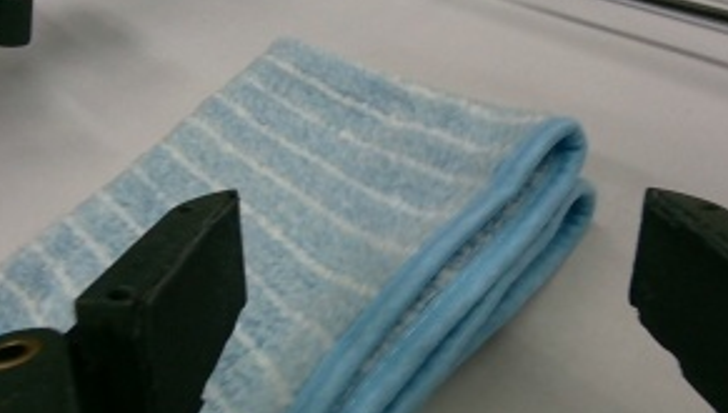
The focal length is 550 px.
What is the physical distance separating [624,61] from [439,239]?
0.417 feet

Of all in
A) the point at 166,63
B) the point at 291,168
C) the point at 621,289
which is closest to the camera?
the point at 621,289

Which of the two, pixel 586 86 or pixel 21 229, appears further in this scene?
pixel 21 229

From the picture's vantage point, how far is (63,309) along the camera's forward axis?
6.90 inches

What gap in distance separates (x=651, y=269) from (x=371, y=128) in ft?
0.361

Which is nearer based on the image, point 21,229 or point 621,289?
point 621,289

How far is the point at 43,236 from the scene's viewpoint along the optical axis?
19.2cm

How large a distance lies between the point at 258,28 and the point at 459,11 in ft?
0.339

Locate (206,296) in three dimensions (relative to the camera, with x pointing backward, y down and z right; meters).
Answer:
(-0.084, 0.013, -0.024)

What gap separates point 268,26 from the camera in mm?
281

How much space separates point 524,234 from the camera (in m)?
0.137

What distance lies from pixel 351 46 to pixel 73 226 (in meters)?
0.139

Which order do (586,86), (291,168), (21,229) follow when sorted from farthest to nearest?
(21,229)
(586,86)
(291,168)

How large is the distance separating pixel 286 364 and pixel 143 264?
2.96 inches

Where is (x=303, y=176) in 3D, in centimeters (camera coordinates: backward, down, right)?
(-17.9, -1.0, -1.9)

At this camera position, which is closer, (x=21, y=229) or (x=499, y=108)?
(x=499, y=108)

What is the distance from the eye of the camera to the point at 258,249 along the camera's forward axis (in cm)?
16.6

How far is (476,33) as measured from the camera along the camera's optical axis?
0.782 feet

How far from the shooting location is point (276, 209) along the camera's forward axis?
17.3cm

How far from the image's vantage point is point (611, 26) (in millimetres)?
221

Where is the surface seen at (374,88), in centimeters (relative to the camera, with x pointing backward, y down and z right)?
(-19.2, -4.2, 0.4)

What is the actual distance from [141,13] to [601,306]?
0.297 metres

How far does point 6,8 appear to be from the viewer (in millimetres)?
218
